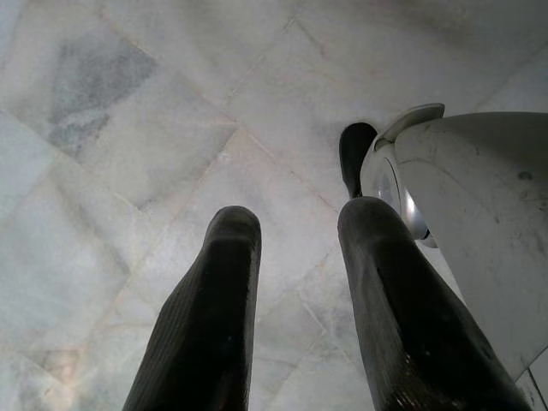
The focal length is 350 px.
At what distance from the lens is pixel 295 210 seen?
628mm

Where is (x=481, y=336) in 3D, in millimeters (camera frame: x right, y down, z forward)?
(36, 23, 60)

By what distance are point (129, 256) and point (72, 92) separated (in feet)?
1.056

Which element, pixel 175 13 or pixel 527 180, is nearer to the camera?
pixel 527 180

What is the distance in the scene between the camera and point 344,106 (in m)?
0.588

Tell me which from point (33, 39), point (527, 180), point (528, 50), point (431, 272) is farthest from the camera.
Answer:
point (33, 39)

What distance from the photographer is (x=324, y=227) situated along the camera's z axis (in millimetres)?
628

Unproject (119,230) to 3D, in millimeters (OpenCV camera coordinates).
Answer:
(-301, 53, 675)

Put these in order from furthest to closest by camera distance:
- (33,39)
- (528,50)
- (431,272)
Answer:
(33,39), (528,50), (431,272)

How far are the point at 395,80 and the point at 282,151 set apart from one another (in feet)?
0.725

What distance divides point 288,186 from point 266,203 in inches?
2.01

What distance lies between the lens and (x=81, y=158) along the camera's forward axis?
66.0cm

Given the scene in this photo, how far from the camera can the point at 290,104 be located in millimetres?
598

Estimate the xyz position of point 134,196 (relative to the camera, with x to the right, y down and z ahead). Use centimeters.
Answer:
(-26.6, -1.3, 65.8)

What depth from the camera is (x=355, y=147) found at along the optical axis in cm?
57.6

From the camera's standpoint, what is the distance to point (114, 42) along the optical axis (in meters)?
0.614

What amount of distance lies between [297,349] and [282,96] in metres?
0.476

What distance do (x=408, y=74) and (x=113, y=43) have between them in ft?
1.673

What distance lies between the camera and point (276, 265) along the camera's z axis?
651 mm

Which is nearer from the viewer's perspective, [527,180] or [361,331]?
[361,331]

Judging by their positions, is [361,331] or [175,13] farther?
[175,13]

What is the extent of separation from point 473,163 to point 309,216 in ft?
1.581

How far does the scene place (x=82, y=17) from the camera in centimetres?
61.3
